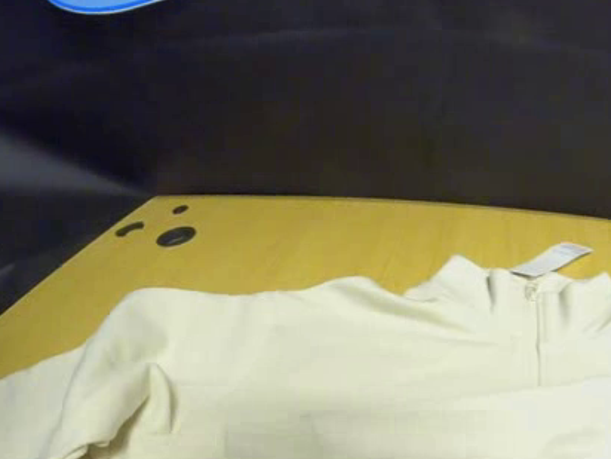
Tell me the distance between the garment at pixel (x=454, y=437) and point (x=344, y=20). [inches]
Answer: 17.2 inches
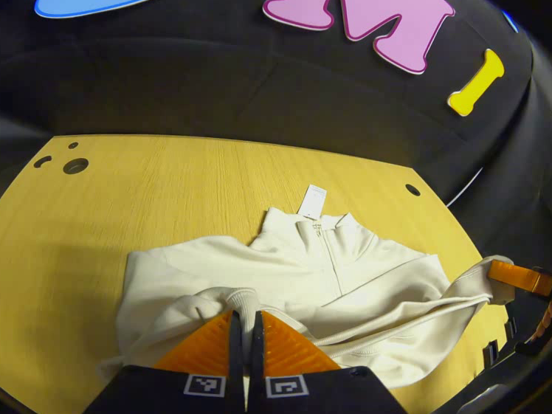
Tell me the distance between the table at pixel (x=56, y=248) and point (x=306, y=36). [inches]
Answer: 20.6 inches
